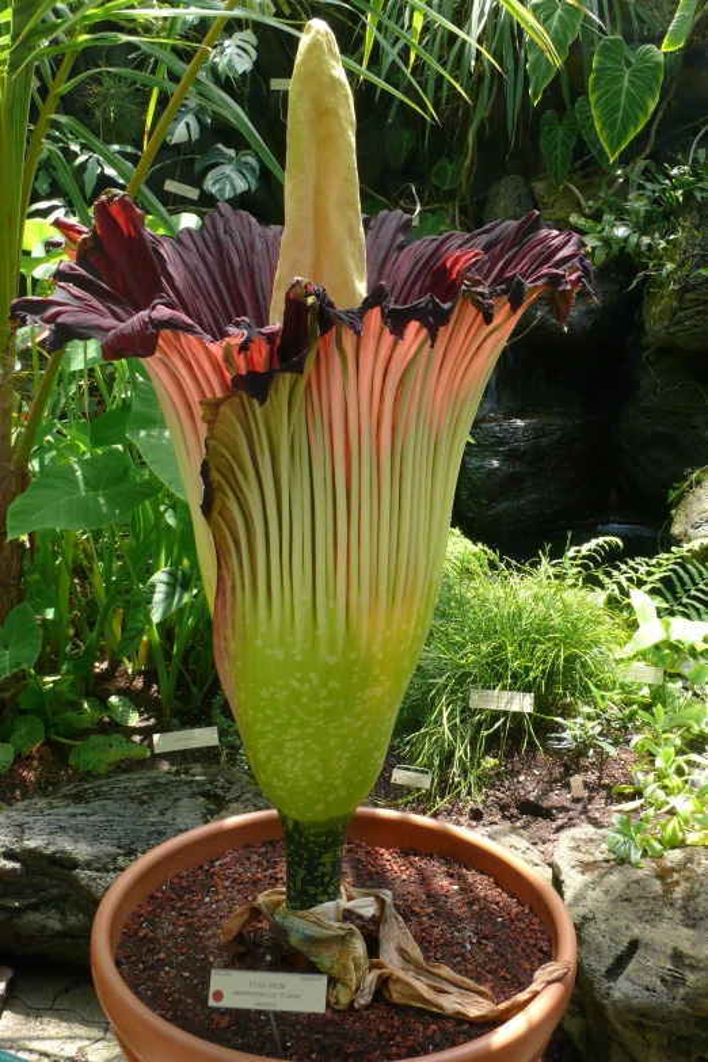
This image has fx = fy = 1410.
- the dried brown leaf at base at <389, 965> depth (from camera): 236.1 centimeters.
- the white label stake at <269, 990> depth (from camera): 226.6 centimeters.
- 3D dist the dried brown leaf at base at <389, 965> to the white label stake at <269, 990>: 21.9 centimeters.
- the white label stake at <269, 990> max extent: 18.8 centimeters.
